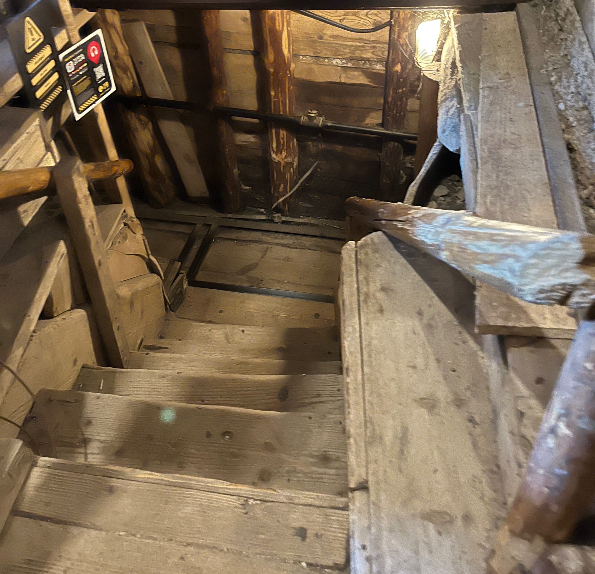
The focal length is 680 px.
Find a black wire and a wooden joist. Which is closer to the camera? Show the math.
Black wire: at (343, 25), depth: about 361.0 cm
Wooden joist: at (518, 166), depth: about 216.0 cm
Depths: 216.0 < 361.0
Closer to the camera: wooden joist
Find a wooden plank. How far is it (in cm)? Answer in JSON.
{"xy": [190, 504], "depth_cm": 193.1}
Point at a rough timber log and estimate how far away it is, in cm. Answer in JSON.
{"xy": [280, 103], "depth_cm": 397.5}
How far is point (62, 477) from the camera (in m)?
2.013
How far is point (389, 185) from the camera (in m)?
4.228
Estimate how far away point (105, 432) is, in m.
2.249
